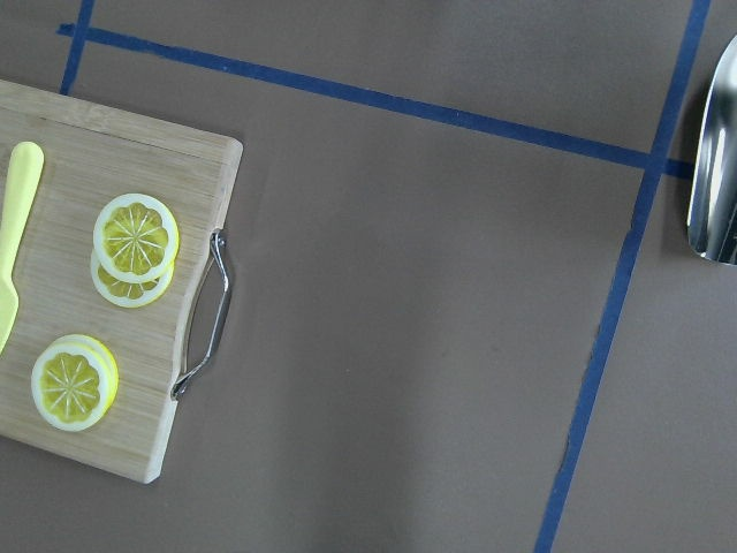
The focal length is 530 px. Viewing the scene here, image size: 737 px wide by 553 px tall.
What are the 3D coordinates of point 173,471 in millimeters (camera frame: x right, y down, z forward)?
(-138, 138, 372)

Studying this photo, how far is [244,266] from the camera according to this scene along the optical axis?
36.5 centimetres

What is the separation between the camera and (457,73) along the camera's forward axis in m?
0.347

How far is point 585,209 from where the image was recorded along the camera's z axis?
1.111 feet

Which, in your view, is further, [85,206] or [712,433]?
[85,206]

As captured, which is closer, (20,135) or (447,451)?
(447,451)

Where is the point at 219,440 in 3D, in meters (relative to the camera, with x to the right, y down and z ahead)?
(-0.104, 0.115, 0.368)

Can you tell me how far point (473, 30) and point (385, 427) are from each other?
26.7cm

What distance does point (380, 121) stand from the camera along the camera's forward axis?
354mm

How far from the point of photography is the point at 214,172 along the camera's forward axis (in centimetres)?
35.3

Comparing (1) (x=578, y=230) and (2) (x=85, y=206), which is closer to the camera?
(1) (x=578, y=230)

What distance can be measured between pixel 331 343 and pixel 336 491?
0.327ft

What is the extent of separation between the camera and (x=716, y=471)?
1.084 ft

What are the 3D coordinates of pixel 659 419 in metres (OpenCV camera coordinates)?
(0.182, 0.091, 0.334)

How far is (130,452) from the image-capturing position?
36.3cm

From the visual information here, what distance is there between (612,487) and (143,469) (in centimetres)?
30.9

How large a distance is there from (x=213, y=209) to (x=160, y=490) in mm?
201

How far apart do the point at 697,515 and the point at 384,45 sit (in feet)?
1.186

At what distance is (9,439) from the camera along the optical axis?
38.6 cm

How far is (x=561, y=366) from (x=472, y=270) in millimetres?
84

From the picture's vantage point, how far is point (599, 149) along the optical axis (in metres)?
0.337
